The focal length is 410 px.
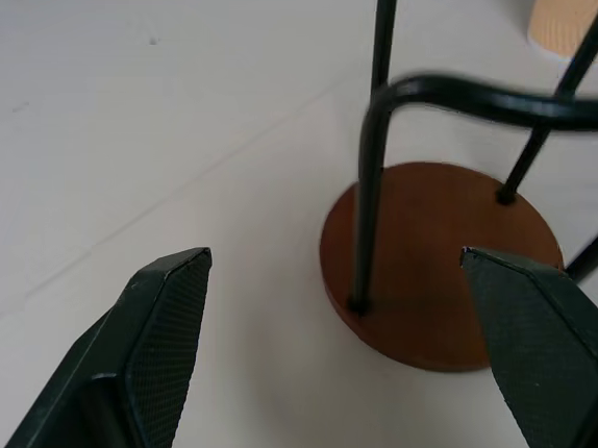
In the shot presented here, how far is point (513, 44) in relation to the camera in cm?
27.7

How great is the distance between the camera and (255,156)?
0.241 metres

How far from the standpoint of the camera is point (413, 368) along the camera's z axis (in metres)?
0.161

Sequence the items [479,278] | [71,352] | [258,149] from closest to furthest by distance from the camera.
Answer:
[71,352] < [479,278] < [258,149]

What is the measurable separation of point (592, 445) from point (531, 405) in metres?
0.013

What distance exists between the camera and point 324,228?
20.1 centimetres

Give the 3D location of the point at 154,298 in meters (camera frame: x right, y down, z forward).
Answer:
(-0.025, 0.013, 0.069)

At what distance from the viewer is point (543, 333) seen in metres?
0.070

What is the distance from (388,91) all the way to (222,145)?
0.574 feet

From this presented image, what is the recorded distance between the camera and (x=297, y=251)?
0.199 meters

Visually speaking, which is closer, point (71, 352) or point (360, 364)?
point (71, 352)

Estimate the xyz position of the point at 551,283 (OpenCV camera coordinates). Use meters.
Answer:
(0.045, 0.011, 0.073)

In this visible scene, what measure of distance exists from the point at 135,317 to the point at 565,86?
0.159 metres

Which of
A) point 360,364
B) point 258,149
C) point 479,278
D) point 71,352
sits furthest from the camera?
point 258,149

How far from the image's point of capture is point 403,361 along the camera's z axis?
15.8 cm

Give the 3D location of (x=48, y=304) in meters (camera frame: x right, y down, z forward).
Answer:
(-0.126, 0.041, 0.202)

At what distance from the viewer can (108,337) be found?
2.48 inches

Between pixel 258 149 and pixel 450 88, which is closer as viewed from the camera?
pixel 450 88

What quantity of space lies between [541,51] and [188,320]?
0.957 ft

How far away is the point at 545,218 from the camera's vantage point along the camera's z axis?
0.199 meters

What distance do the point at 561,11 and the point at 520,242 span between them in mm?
158

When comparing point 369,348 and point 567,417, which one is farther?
point 369,348

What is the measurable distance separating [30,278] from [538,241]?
0.830 ft
